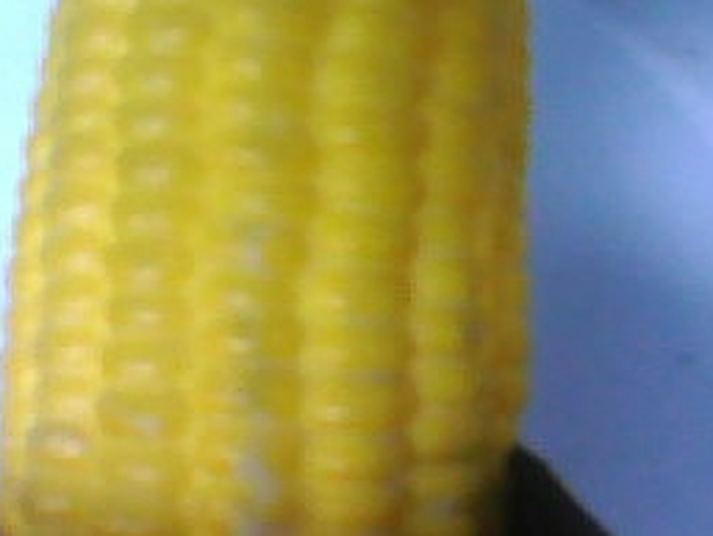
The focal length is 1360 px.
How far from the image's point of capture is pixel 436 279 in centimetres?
10.1

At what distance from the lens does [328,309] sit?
96 millimetres

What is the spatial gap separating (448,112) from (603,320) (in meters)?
0.070

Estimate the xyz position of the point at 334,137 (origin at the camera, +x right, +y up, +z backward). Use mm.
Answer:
(-2, 9, -98)

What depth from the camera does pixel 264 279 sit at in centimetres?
9.5

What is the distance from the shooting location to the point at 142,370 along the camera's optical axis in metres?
0.095

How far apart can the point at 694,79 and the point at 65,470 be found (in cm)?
9.4

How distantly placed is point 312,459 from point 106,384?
0.050 ft

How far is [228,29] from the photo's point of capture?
9.8cm

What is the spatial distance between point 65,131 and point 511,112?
37 millimetres

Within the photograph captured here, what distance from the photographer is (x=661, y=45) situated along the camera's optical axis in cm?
16.1

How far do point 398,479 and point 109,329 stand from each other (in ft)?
0.075

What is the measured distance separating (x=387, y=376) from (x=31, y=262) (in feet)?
0.092

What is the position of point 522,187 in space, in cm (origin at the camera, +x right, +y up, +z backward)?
(1.4, 0.7, -11.4)

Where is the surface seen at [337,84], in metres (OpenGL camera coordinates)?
(-0.001, 0.013, -0.099)

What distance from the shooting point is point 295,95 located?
0.321ft

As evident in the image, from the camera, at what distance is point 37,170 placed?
0.337ft

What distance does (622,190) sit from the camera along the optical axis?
6.50 inches
